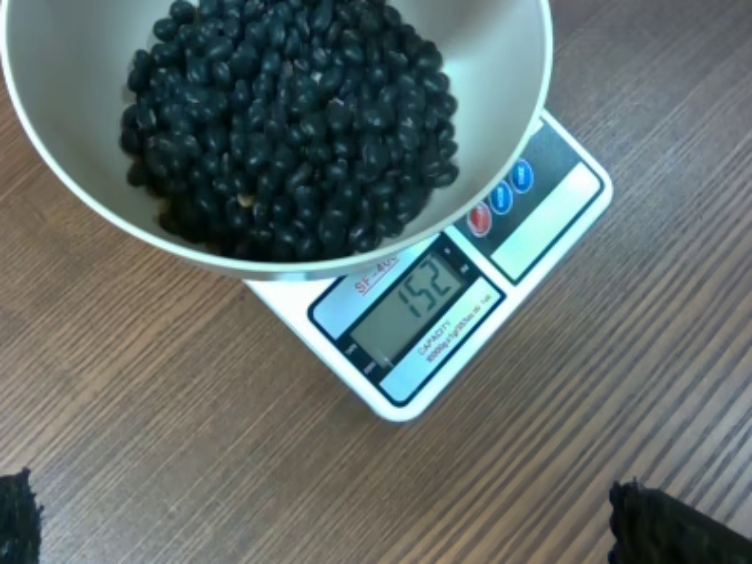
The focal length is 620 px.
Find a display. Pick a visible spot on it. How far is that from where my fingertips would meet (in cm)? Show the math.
Where the fingertips would meet: at (333, 514), depth ~ 9.5 cm
Display: at (407, 310), depth ~ 25.6 cm
Ahead = object depth - fingertip depth = 25.6 - 9.5 = 16.1 cm
Right of the fingertips ~ 2.9 cm
Down from the fingertips ~ -2.8 cm
Total distance = sqrt(ahead**2 + right**2 + down**2) = sqrt(16.1**2 + 2.9**2 + (-2.8)**2) = 16.6 cm
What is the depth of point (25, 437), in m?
0.25
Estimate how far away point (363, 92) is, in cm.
23.7
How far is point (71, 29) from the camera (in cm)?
21.3
